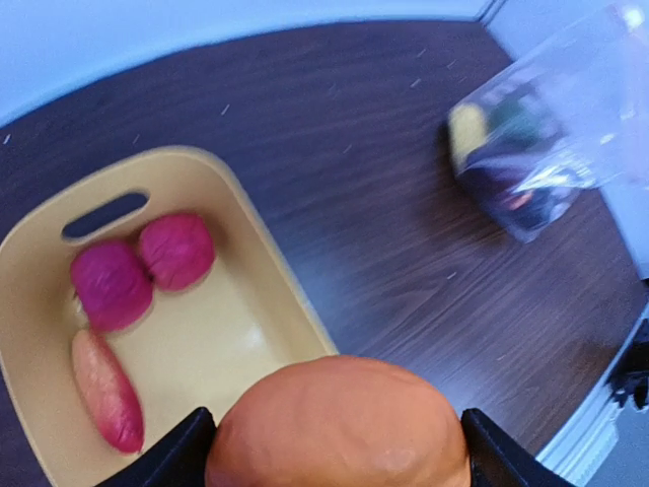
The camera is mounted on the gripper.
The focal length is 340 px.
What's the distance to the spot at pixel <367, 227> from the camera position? 14.5 inches.
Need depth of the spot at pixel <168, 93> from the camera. 14.1 inches.
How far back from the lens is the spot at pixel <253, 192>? 13.7 inches.
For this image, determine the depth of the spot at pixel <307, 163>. 14.7 inches.
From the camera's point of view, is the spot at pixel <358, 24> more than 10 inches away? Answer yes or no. Yes.
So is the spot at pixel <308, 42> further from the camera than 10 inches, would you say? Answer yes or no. Yes.
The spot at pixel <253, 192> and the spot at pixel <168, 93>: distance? 7.1 inches.
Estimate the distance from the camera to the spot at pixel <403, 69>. 18.1 inches.
